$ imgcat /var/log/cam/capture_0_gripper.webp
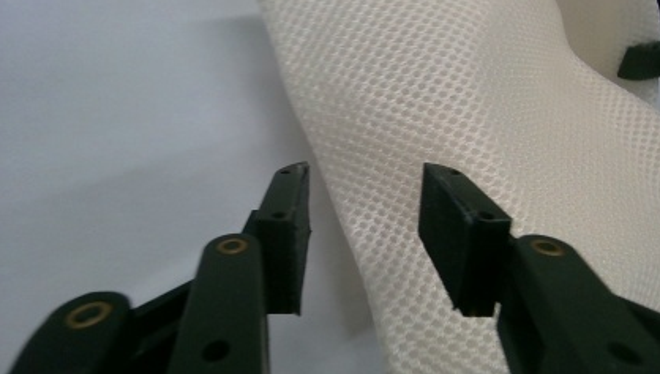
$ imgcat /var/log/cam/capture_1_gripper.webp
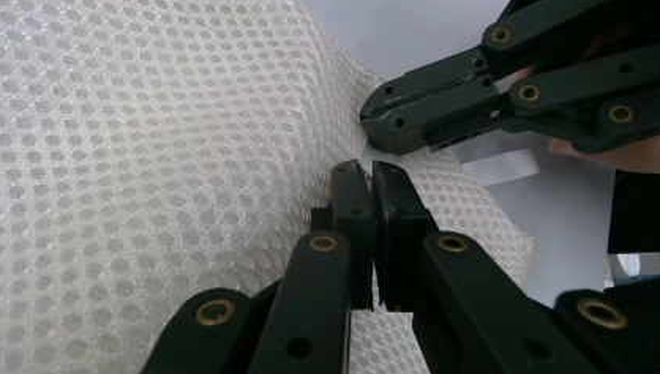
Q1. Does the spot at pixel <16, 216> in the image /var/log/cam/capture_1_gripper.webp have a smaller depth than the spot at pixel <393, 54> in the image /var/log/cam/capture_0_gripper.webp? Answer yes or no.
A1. Yes.

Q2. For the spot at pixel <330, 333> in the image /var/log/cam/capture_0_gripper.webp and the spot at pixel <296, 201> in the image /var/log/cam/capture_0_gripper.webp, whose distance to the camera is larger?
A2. The spot at pixel <330, 333> in the image /var/log/cam/capture_0_gripper.webp.

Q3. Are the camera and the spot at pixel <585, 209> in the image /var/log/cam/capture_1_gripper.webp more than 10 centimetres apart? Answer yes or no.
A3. Yes.

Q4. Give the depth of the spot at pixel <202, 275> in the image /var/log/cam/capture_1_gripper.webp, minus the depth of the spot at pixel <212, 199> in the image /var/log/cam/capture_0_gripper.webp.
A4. -6.1 centimetres.

